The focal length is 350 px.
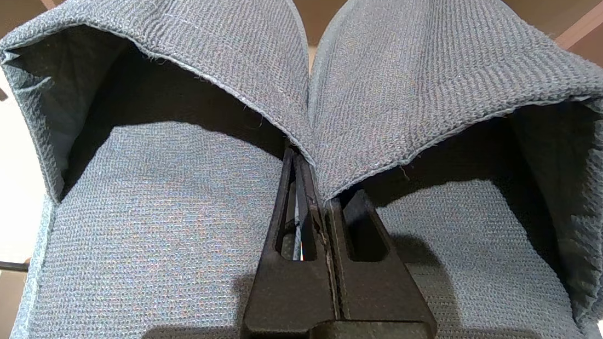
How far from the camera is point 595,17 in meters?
0.516

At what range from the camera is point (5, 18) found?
63.8 centimetres

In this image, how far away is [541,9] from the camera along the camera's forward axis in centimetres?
59.4

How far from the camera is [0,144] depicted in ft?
2.120

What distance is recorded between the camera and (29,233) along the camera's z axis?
1.992 feet

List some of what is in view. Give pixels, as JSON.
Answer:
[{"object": "slippers", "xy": [242, 103]}]

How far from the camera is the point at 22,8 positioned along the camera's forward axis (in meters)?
0.648
